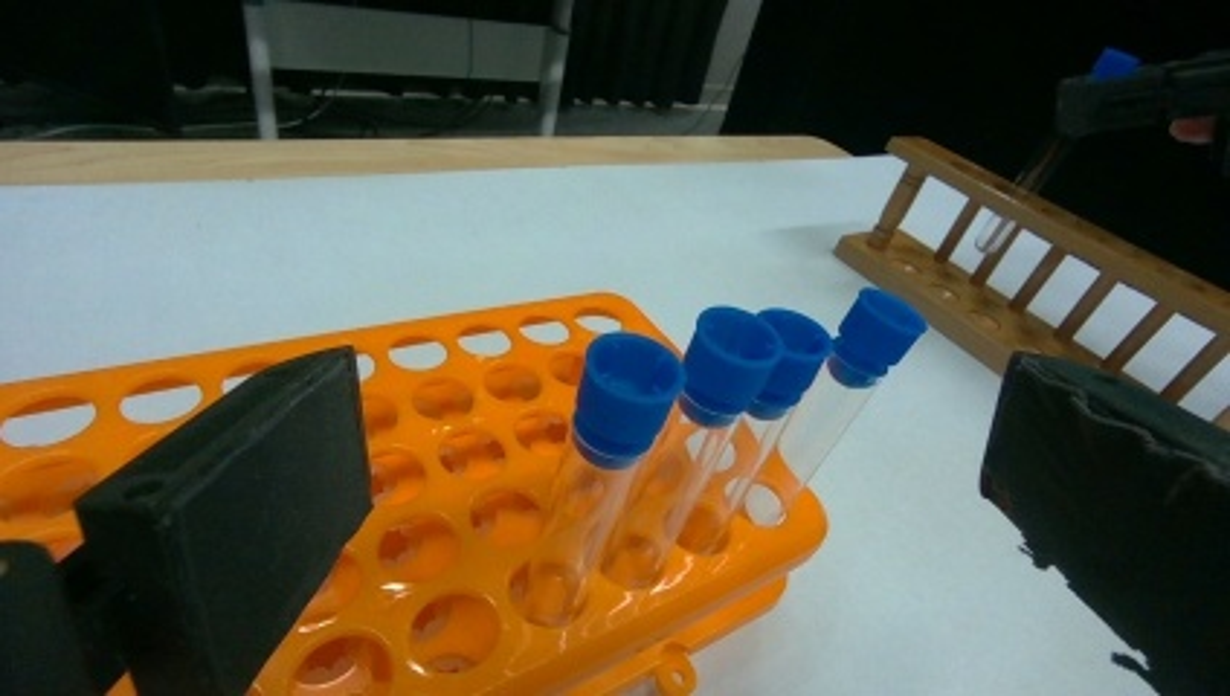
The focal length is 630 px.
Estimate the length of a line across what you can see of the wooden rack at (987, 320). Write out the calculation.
True size ≈ 9.2 cm
Opposite edges: (995, 370), (1075, 216)
Size in pixels = √((1075 - 995)² + (370 - 216)²) = 174 px
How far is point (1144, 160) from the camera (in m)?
0.862
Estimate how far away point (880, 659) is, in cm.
20.4
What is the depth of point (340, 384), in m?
0.078
